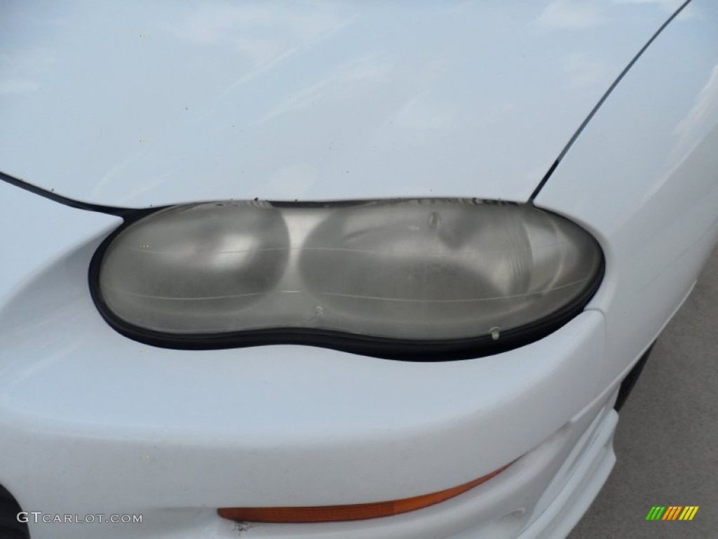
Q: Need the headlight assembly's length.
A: Roughly 43.7 centimetres.
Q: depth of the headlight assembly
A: Close to 92.3 centimetres.
